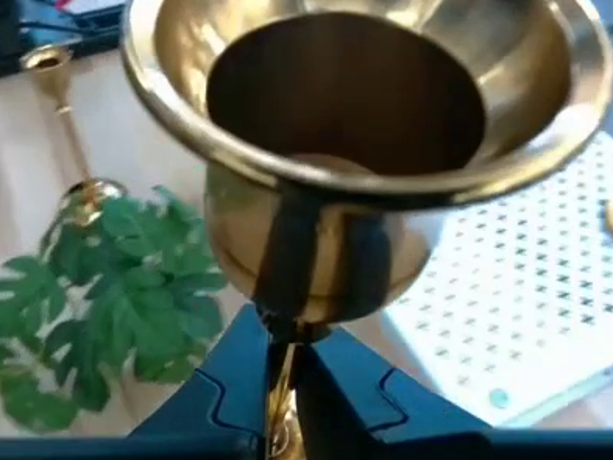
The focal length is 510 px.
Judging by depth only, is the surface at 350,14 nearer to the viewer than the surface at 161,39?

No

Measure the surface at 86,351 to the cup at pixel 368,63, straight line.

26.8cm

How far do you reckon the surface at 161,39 is from the surface at 350,14?

3.6cm

Not the pixel distance, the real one: how far is the surface at 180,265 from the surface at 309,390?

22.7cm

